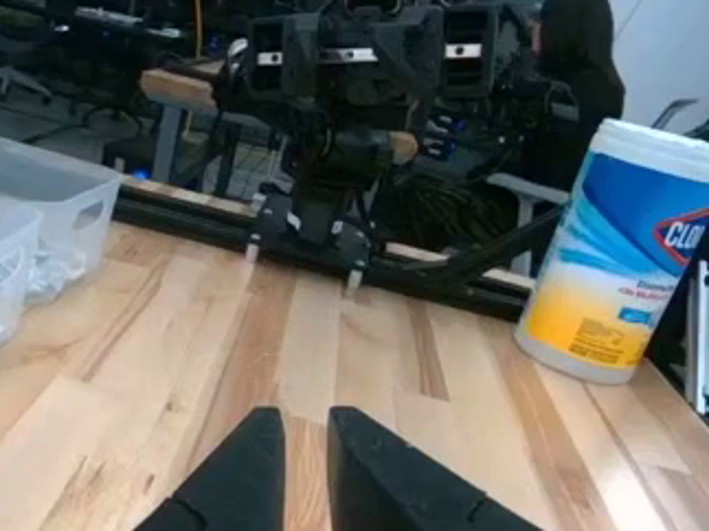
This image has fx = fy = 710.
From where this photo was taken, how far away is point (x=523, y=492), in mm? Roughly 450 millimetres.
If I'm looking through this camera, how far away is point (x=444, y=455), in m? Looks like 0.463 metres.
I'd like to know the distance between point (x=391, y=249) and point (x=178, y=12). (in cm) Roughly 370.8 centimetres in a straight line.
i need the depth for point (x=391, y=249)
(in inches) I'd estimate 33.7 inches.
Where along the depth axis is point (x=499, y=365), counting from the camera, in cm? I'd say 63.8 centimetres.
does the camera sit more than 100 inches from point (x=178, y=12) Yes
